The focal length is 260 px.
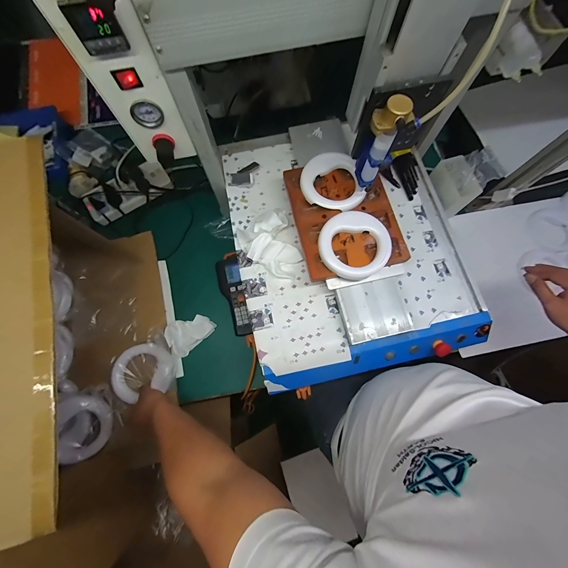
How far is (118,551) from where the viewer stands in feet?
1.476

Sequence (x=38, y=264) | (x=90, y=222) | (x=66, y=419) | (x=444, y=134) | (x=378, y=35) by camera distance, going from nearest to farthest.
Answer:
1. (x=378, y=35)
2. (x=38, y=264)
3. (x=66, y=419)
4. (x=90, y=222)
5. (x=444, y=134)

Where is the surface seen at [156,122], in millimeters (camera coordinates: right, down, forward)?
(-202, -255, 418)

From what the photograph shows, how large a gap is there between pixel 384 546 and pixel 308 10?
0.522 m

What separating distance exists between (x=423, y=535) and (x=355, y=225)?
0.433 metres

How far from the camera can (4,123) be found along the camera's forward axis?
74.8 centimetres

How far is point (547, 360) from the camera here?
720mm

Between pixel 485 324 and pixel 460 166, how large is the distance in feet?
1.274

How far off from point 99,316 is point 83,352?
0.089 m

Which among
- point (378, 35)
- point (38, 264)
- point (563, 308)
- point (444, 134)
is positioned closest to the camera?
point (378, 35)

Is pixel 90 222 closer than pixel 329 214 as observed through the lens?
No

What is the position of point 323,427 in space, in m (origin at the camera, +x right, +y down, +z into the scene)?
(0.091, 0.327, 0.602)

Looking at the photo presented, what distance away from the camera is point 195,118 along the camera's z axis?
1.383ft

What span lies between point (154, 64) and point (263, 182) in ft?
0.975

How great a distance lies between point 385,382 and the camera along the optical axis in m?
0.469

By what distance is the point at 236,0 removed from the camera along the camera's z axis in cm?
29.3

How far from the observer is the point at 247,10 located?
30.4 cm

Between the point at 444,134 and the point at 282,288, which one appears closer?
the point at 282,288

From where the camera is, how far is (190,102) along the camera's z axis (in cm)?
39.6

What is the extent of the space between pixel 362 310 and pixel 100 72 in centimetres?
51.9

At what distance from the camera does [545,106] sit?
84.3 cm

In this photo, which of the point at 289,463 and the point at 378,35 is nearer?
the point at 378,35

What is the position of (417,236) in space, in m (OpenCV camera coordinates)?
(0.288, -0.102, 0.568)
